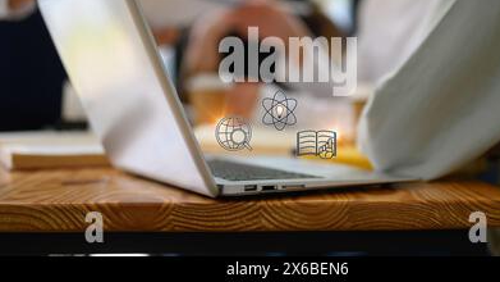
Query: For this image, determine the depth of the laptop keyboard. (Unit: centimetres) Round it.
Result: Approx. 105 centimetres.
Query: For this image, determine the depth of the spot at pixel (460,14). (Unit: centimetres) Round it.
Result: Approx. 102 centimetres.
Query: For this image, determine the depth of the laptop at (154,101). (Unit: centimetres) Round it.
Result: Approx. 96 centimetres.
Query: For this image, determine the depth of the spot at pixel (5,58). (Unit: centimetres) Round it.
Result: Approx. 157 centimetres.
Query: For this image, determine the depth of the white shirt at (379,44). (Unit: centimetres) Round it.
Result: Approx. 190 centimetres.
Query: For this image, determine the depth of the spot at pixel (499,81). (Unit: centimetres) Round it.
Result: Approx. 103 centimetres.
Query: What's the distance to the spot at pixel (40,39) from the camera position in centimetres? Round it.
Result: Approx. 158 centimetres.
